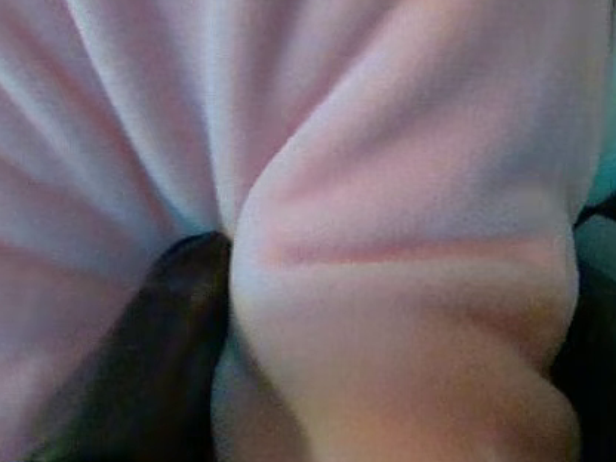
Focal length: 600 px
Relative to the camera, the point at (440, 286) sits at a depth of 2.7 inches.
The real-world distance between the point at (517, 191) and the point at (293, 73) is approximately 1.2 inches.
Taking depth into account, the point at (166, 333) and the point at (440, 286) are 1.2 inches apart.
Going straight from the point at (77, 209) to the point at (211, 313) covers 1.1 inches.
